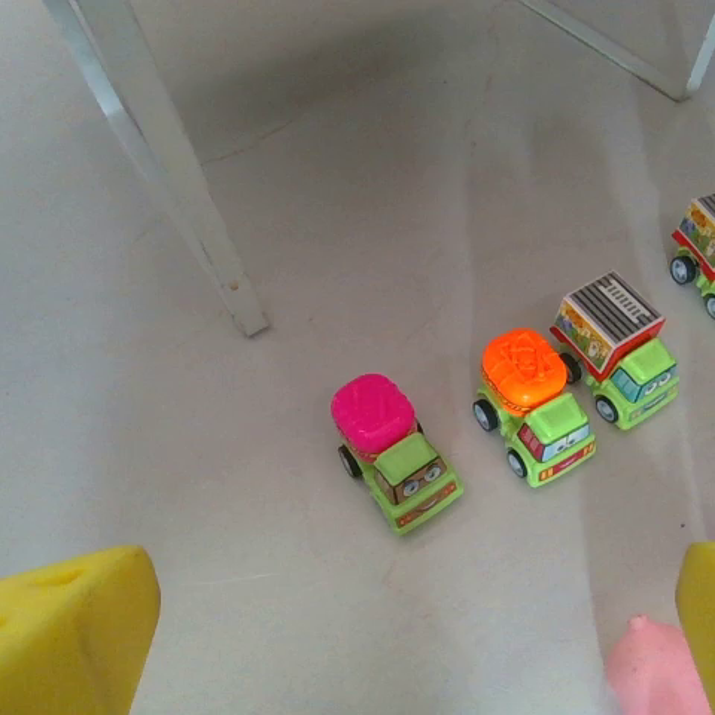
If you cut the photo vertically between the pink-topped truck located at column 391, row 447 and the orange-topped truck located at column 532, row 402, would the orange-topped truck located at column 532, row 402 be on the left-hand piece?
No

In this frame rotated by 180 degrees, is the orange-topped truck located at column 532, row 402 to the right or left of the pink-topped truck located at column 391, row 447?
Left

